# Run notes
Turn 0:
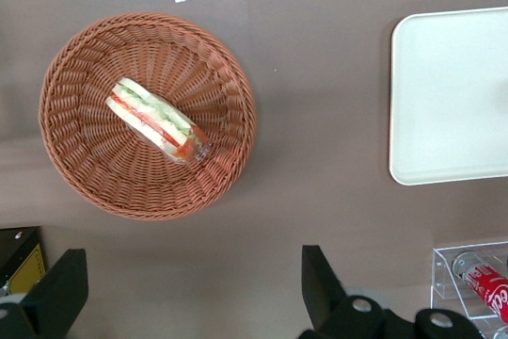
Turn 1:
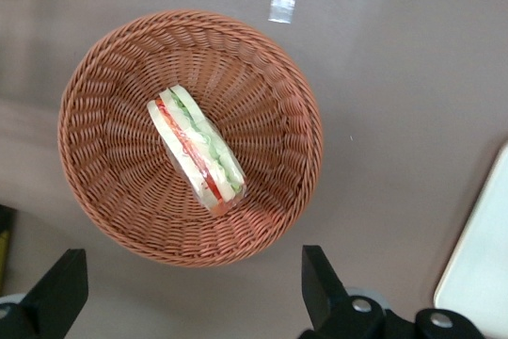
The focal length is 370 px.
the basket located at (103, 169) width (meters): 0.291
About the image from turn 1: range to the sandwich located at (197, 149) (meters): 0.363
